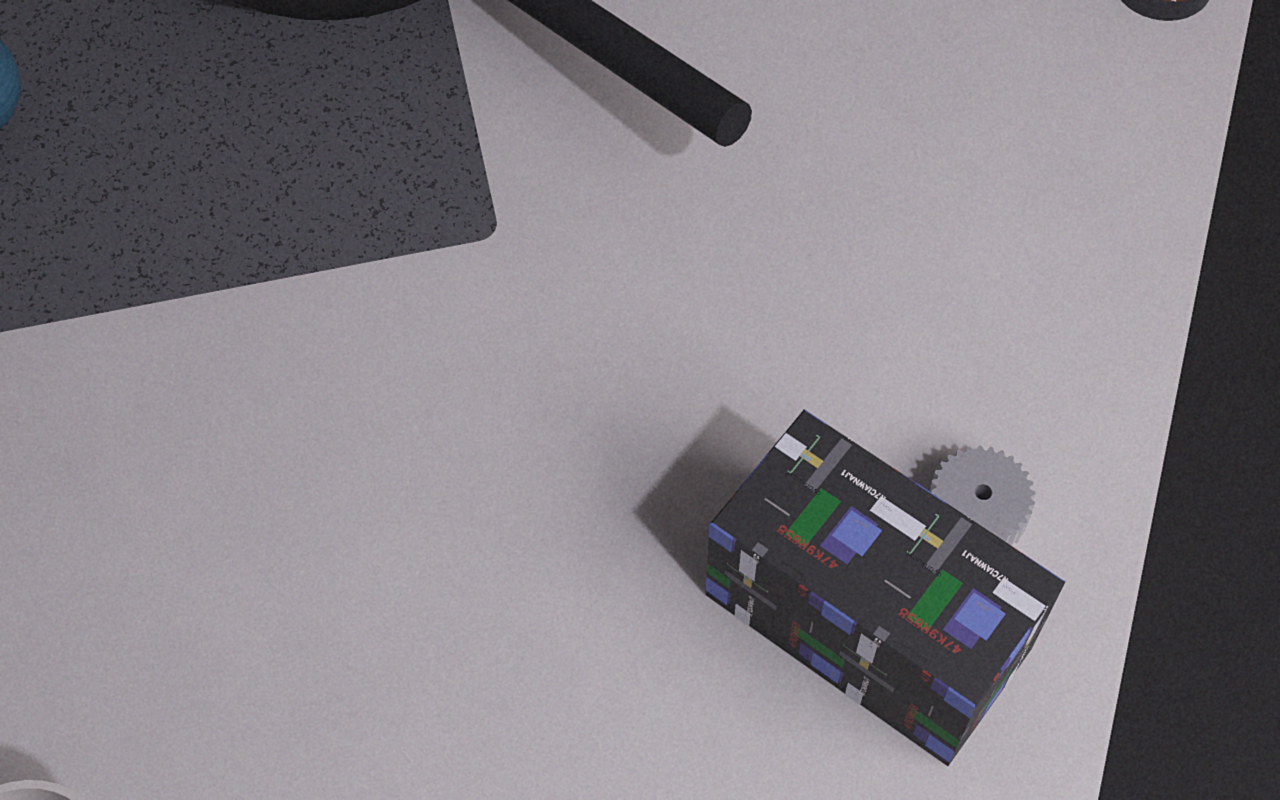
(1) Which lies at the greater depth: the spot at pixel <919, 588> or the spot at pixel <909, 415>?
Solution: The spot at pixel <909, 415>.
(2) Which lies at the greater depth: the spot at pixel <1144, 580> or the gear located at <987, 490>?
Solution: The spot at pixel <1144, 580>.
(3) Which lies at the greater depth: the box located at <877, 585> or the spot at pixel <201, 368>?
Solution: The spot at pixel <201, 368>.
(4) please estimate depth for the spot at pixel <774, 613>
Report lengths in millimetres. A rough figure will do.
Solution: 755 millimetres.
(5) So how far away from us is the spot at pixel <196, 719> in this picture? Report lengths in millimetres. A rough figure will do.
Solution: 770 millimetres.
(6) What's the depth to the spot at pixel <861, 657>? Report lengths in millimetres. A rough figure will do.
Solution: 729 millimetres.
(7) I'd like to know the distance between the spot at pixel <196, 719> and the box located at <877, 585>. Report lengths in millimetres. A rough figure will do.
Solution: 282 millimetres.
